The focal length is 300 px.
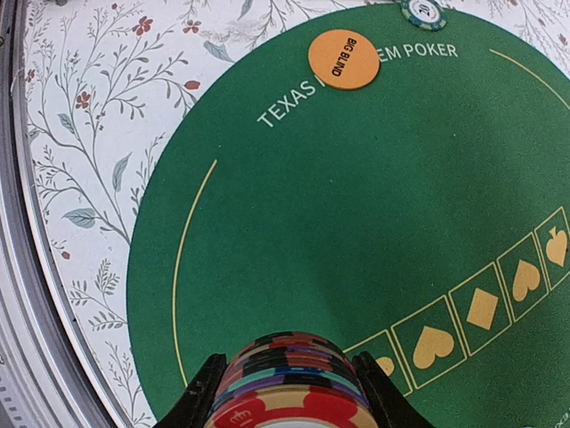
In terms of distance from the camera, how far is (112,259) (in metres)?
0.18

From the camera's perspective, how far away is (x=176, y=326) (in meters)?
0.18

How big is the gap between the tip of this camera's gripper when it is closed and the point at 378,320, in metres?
0.10

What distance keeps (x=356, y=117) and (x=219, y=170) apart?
0.09 metres

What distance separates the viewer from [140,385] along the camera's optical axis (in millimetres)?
175

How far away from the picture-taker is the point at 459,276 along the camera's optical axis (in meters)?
0.18

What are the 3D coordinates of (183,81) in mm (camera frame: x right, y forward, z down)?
(-72, 191, -92)

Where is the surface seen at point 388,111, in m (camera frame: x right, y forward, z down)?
(0.067, 0.184, -0.067)

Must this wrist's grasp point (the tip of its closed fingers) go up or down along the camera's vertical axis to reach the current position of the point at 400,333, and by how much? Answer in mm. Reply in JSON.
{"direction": "down", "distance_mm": 25}

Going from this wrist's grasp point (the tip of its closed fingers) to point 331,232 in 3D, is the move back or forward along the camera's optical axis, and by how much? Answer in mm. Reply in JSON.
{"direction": "forward", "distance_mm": 86}

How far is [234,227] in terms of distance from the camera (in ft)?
0.59

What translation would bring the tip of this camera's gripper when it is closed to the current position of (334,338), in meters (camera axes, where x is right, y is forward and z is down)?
(0.028, 0.082, 0.025)

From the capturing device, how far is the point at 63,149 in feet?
0.62

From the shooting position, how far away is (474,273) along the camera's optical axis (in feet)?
0.58

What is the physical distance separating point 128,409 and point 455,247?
261 millimetres

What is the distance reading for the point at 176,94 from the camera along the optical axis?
0.19m

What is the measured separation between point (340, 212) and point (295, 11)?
0.505 feet

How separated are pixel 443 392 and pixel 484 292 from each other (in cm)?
7.7

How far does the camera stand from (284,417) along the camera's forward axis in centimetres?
4.8

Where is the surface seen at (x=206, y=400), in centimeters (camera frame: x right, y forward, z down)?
(-2.1, 6.6, 4.9)

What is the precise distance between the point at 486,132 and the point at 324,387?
211mm

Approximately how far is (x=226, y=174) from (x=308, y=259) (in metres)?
0.07
